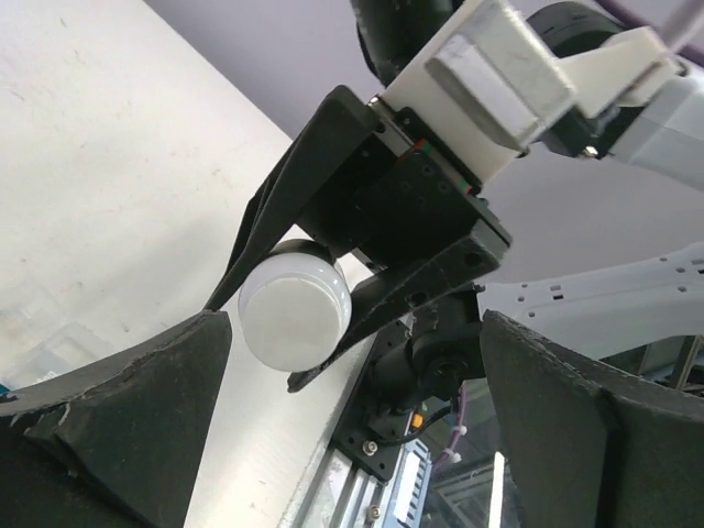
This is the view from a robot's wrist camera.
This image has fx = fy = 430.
the white round-capped plastic bottle left-right offset from the gripper axis (centimeters; positive means right) ... -2.3
lens-to-white round-capped plastic bottle distance (centimeters) ... 16.9
